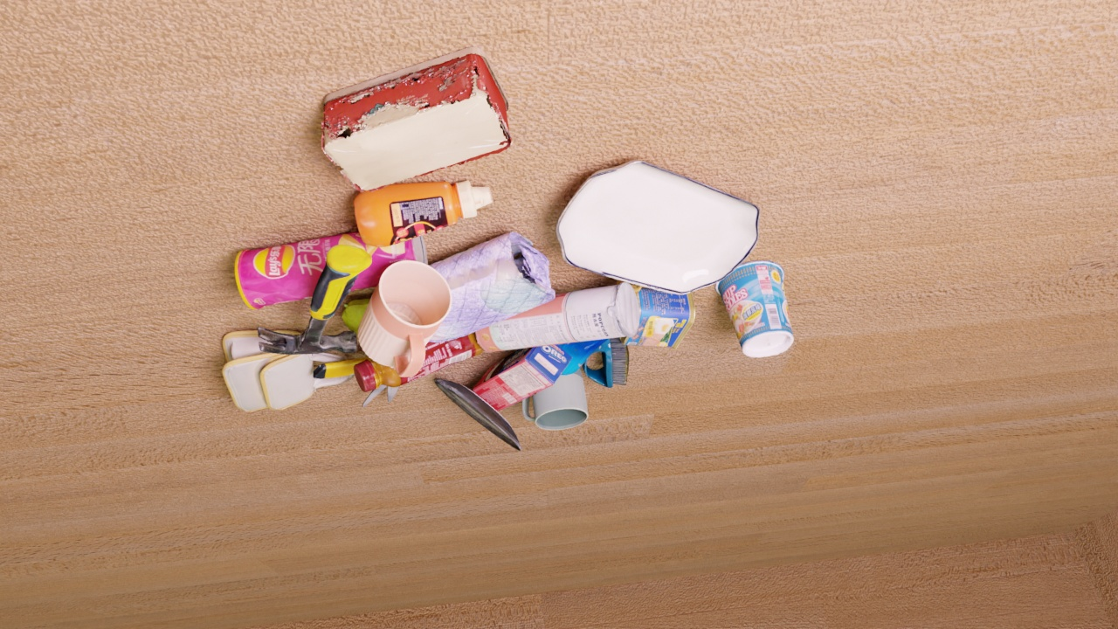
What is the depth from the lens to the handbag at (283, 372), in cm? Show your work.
Edges: (224, 383), (351, 374)
True size parallel to the image plane ≈ 18.6 cm
Size in pixels = √((351 - 224)² + (383 - 374)²) = 127 px
Focal length ≈ 800 px
Distance from the camera = focal length · true size / size in pixels = 800 · 18.6 / 127 = 117.2 cm
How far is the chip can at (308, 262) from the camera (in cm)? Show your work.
Edges: (235, 280), (425, 248)
True size parallel to the image plane ≈ 22.6 cm
Size in pixels = √((425 - 235)² + (280 - 248)²) = 193 px
Distance from the camera = focal length · true size / size in pixels = 800 · 22.6 / 193 = 93.7 cm
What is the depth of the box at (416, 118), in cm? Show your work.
Edges: (322, 150), (503, 94)
True size parallel to the image plane ≈ 17.9 cm
Size in pixels = √((503 - 322)² + (150 - 94)²) = 189 px
Distance from the camera = focal length · true size / size in pixels = 800 · 17.9 / 189 = 75.8 cm
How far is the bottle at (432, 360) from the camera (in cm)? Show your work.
Edges: (356, 379), (480, 346)
True size parallel to the image plane ≈ 17.5 cm
Size in pixels = √((480 - 356)² + (379 - 346)²) = 128 px
Distance from the camera = focal length · true size / size in pixels = 800 · 17.5 / 128 = 109.4 cm
